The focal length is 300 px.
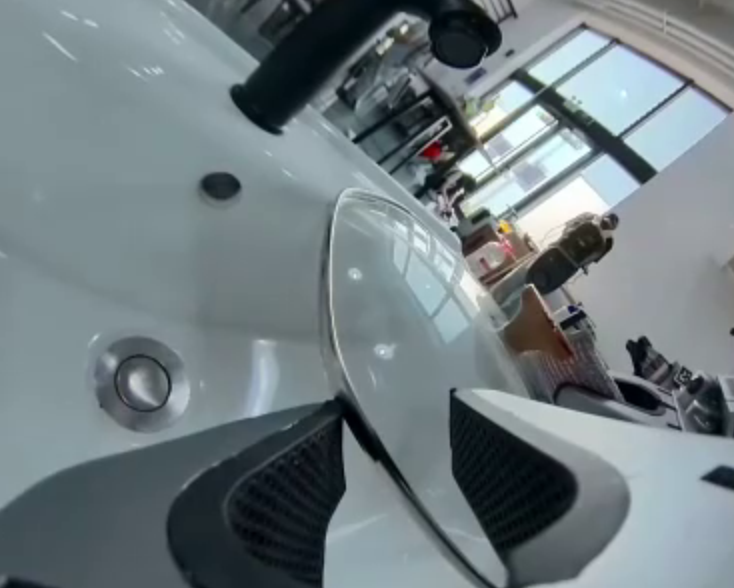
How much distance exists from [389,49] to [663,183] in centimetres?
352.6

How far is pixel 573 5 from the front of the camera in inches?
124.57

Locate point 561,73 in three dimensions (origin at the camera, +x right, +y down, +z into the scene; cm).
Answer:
(319.8, -361.2, 353.6)

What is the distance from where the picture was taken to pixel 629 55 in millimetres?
2767

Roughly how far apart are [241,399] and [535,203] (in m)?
4.390

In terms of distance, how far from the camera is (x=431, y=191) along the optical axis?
3.634 metres

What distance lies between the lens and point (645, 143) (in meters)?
2.676

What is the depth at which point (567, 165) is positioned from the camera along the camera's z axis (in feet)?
11.195

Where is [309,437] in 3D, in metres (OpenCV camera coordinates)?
(-0.016, 0.039, 0.080)

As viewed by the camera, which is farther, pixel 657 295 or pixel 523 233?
pixel 523 233

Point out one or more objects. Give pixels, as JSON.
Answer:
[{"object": "glass pot lid", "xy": [389, 323]}]

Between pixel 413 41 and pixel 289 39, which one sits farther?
pixel 413 41

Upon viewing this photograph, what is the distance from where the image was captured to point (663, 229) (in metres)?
2.386

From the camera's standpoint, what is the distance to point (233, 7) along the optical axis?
1699 millimetres

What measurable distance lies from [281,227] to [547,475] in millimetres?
178

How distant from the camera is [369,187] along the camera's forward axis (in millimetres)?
257

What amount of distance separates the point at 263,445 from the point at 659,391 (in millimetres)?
309

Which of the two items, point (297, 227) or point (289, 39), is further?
point (297, 227)
